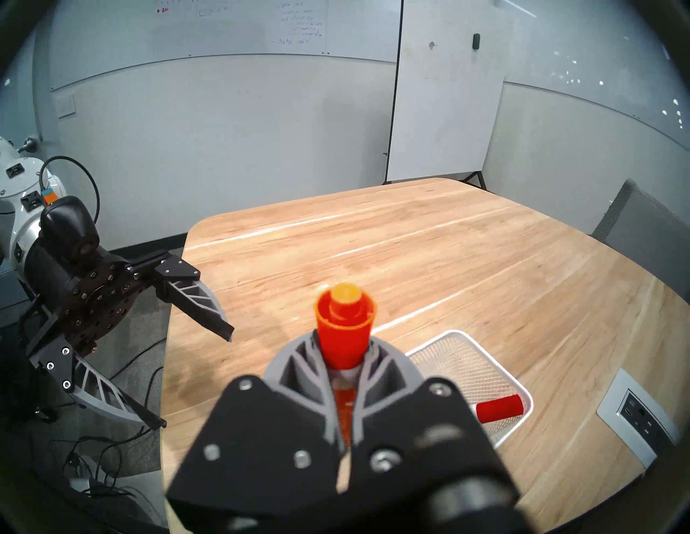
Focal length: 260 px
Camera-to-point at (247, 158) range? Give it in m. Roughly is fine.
1.8
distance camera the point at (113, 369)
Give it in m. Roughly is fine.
1.0
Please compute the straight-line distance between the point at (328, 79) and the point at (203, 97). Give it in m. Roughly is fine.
0.8
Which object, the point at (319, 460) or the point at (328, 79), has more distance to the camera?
point at (328, 79)
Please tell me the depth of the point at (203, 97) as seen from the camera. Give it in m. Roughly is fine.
1.4
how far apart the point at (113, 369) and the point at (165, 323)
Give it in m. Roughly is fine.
0.3
